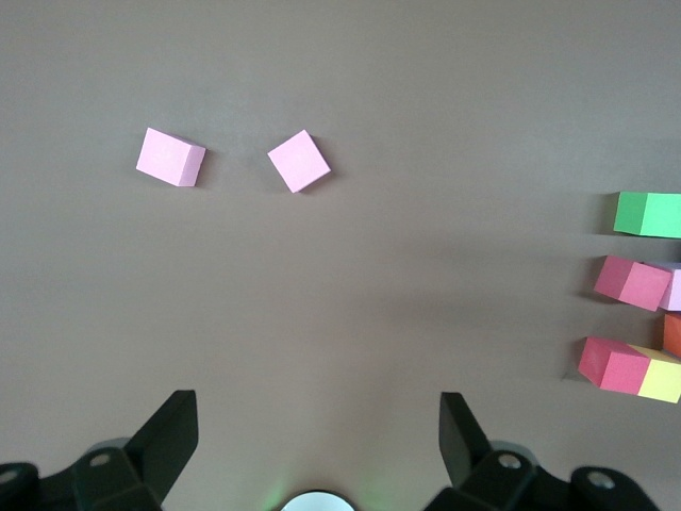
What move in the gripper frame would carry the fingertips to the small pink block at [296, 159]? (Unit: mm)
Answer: left by 55 mm; up by 163 mm; forward by 410 mm
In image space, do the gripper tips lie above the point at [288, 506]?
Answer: yes
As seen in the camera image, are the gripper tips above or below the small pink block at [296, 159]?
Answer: below
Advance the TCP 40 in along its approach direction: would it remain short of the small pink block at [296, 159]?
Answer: no
